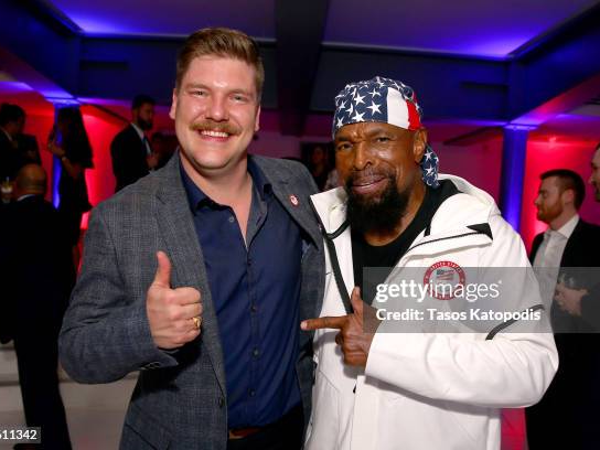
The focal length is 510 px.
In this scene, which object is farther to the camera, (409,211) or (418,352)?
(409,211)

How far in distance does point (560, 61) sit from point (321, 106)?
11.4 feet

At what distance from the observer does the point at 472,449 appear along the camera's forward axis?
1523mm

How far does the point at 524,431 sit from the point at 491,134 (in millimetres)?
7410

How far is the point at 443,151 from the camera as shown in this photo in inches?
521

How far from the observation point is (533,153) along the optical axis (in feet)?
42.8

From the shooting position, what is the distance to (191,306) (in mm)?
1281

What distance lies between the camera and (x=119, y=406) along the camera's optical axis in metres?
4.47

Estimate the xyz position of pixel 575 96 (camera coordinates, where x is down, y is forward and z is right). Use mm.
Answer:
(-1589, 6263, 3402)

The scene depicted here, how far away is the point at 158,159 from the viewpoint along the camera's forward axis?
176 inches

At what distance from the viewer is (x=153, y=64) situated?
767cm

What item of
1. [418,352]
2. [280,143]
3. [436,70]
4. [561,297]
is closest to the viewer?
[418,352]

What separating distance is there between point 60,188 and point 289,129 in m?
7.14

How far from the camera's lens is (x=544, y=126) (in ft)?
32.9

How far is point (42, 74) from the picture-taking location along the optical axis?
21.2ft

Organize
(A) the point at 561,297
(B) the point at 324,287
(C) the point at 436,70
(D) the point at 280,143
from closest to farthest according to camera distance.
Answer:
1. (B) the point at 324,287
2. (A) the point at 561,297
3. (C) the point at 436,70
4. (D) the point at 280,143

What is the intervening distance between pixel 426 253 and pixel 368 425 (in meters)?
0.54

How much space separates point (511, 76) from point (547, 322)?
7211mm

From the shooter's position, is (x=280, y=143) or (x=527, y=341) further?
(x=280, y=143)

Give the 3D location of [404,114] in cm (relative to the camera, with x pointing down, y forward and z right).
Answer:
(-40, 182, 37)

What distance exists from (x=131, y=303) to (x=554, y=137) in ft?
40.7

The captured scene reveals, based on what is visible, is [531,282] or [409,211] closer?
[531,282]

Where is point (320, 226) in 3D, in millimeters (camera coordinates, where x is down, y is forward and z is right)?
(6, 1883, 75)
